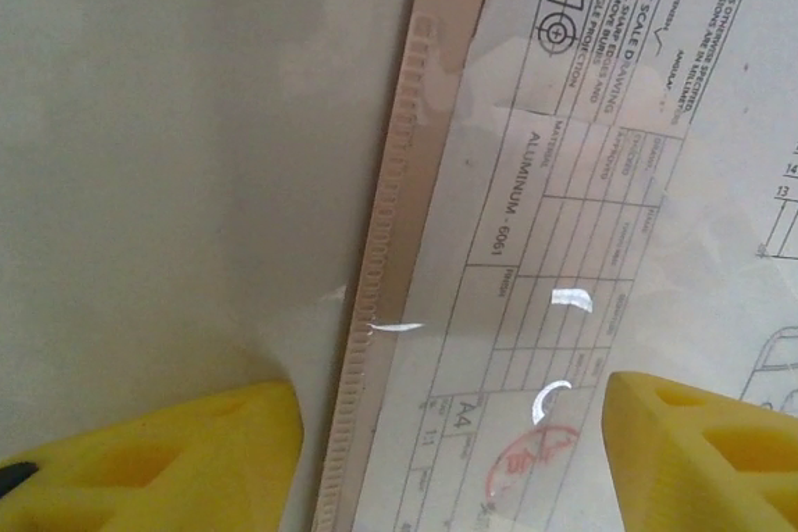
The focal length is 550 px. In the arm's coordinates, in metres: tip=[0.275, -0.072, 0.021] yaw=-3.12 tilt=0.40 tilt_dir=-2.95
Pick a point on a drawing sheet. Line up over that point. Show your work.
Drawing sheet: pixel (658, 197)
Where the gripper would land: (435, 380)
Gap right in the image: about 0.045 m
Gap up in the image: about 0.028 m
Image right, in the arm's axes = (cos(yaw), sin(yaw)) = (cos(-3.12), sin(-3.12)) = (-1.000, -0.022)
Image up, in the arm's axes = (-sin(yaw), cos(yaw)) = (0.022, -1.000)
Move = gap right * image right + gap up * image up = 0.045 * (-1.000, -0.022) + 0.028 * (0.022, -1.000) = (-0.044, -0.029) m
New position = tip + move = (0.275, -0.072) + (-0.044, -0.029) = (0.231, -0.101) m
Length of the move = sqrt((-0.044)^2 + (-0.029)^2) = 0.053 m
Lined up before moving (within 0.02 m)? 0.053 >= 0.02, so no
